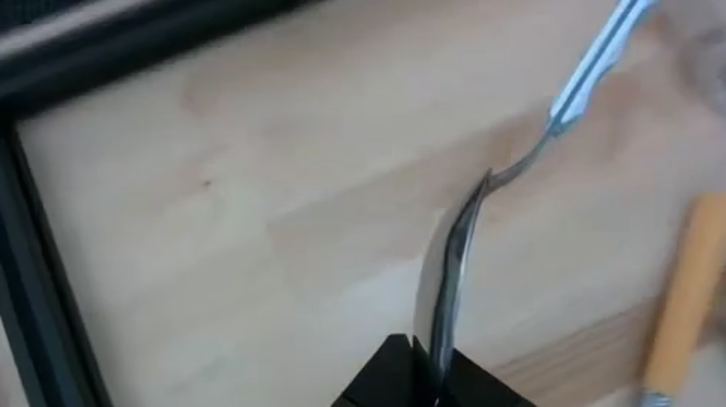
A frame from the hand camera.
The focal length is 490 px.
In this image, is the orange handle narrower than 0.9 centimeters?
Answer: No
